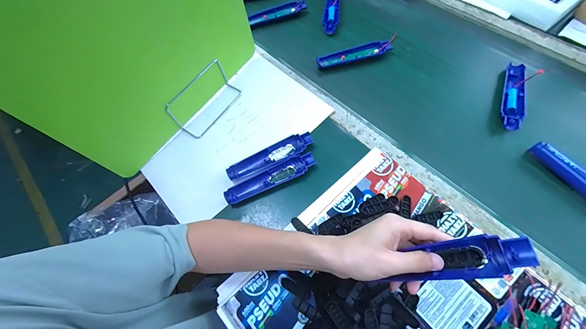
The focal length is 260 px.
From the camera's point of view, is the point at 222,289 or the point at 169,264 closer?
the point at 169,264

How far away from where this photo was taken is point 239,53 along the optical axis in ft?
1.87

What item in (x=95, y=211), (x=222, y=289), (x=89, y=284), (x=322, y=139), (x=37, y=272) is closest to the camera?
(x=37, y=272)

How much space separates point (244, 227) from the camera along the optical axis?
353mm

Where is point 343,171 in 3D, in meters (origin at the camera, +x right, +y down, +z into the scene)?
(0.093, 0.012, 0.475)

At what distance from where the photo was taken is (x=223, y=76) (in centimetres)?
56.7

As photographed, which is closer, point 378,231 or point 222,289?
point 378,231

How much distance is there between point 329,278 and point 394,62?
0.52 meters

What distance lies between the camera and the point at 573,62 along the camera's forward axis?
0.55m

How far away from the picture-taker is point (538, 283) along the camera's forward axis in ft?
1.19

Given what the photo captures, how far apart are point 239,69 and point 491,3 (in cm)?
62.5

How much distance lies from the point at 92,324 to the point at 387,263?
29.0 centimetres

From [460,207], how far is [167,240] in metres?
0.46

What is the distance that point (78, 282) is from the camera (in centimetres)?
23.8

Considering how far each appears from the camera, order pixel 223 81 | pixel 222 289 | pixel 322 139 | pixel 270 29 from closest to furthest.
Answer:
pixel 222 289, pixel 322 139, pixel 223 81, pixel 270 29

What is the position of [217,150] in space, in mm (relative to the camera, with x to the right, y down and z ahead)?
(-154, -29, 520)

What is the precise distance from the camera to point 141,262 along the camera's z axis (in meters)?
0.29

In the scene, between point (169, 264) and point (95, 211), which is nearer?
point (169, 264)

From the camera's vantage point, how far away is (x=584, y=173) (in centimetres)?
42.0

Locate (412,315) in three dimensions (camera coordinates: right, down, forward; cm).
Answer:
(15.7, 19.9, 33.8)

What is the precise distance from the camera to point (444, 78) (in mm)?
651

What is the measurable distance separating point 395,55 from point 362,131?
0.788 ft

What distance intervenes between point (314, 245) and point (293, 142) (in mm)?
249
